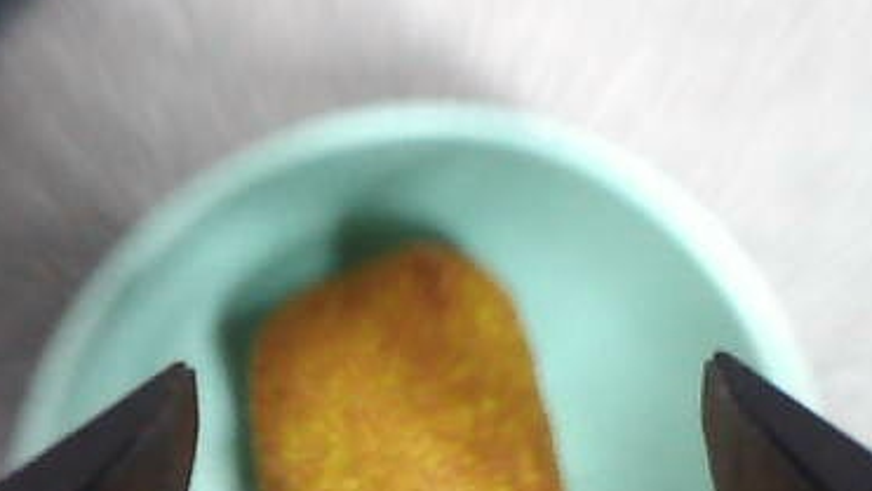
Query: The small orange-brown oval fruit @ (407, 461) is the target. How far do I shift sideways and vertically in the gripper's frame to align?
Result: left by 0.8 cm; down by 3.5 cm
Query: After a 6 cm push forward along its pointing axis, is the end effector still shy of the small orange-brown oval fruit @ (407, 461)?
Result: no
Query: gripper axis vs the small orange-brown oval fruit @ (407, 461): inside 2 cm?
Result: no
